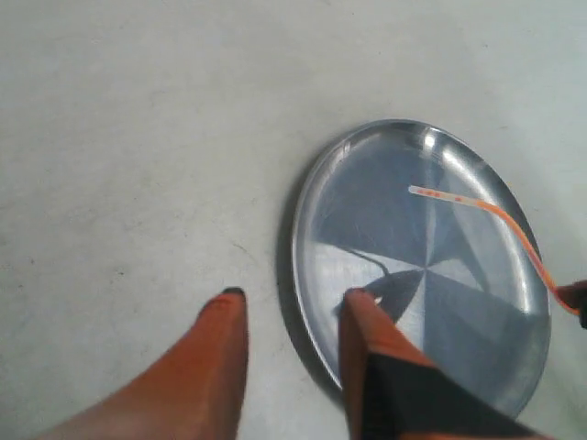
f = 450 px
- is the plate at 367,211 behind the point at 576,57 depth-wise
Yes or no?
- No
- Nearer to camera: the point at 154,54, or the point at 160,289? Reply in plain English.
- In the comparison between the point at 154,54 and the point at 160,289, the closer to the camera is the point at 160,289.
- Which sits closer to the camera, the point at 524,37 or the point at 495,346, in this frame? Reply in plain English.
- In the comparison between the point at 524,37 and the point at 495,346, the closer to the camera is the point at 495,346.
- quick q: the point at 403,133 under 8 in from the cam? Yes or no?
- No
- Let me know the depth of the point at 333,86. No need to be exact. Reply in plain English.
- From where the picture was taken, the point at 333,86 is about 15 in away.
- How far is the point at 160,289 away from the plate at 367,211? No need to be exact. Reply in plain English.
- The point at 160,289 and the plate at 367,211 are 7 in apart.
